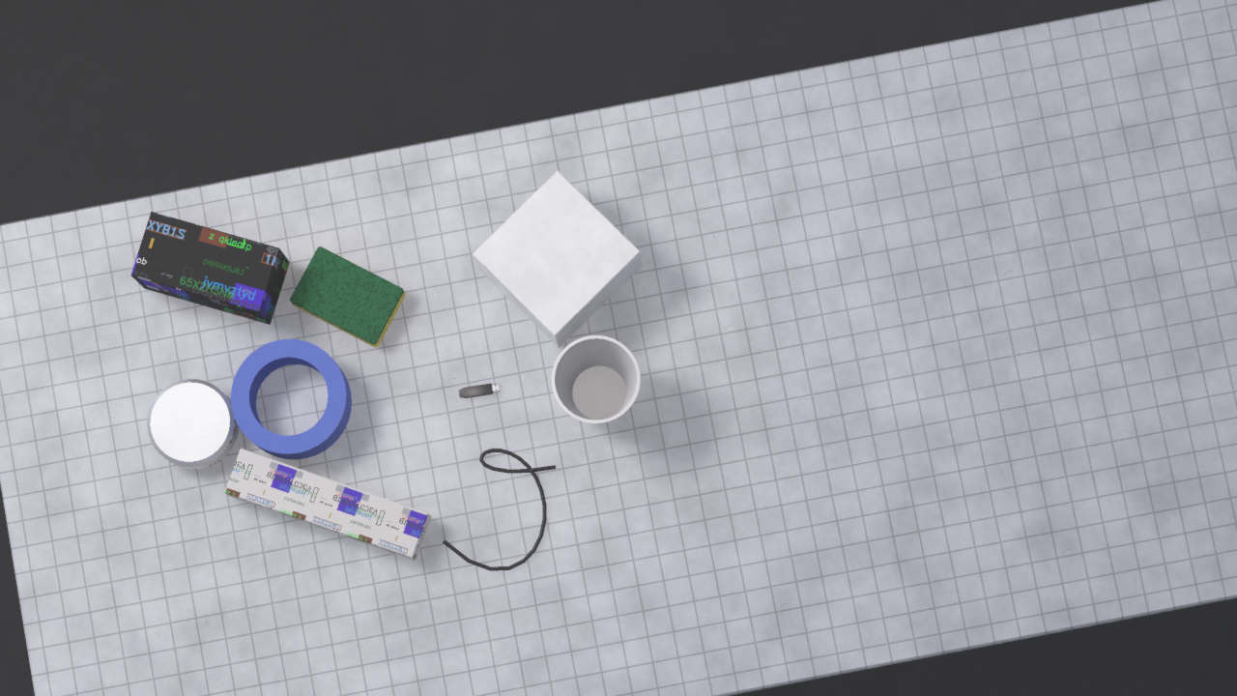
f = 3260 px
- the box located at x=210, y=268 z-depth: 3.1 m
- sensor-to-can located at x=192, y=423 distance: 3.1 m
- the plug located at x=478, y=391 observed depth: 3.2 m
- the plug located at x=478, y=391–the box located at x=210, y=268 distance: 0.3 m
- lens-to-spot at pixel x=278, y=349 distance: 3.1 m
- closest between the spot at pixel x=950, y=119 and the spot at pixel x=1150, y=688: the spot at pixel x=950, y=119
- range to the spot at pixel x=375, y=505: 3.1 m
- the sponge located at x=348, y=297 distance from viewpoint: 3.2 m
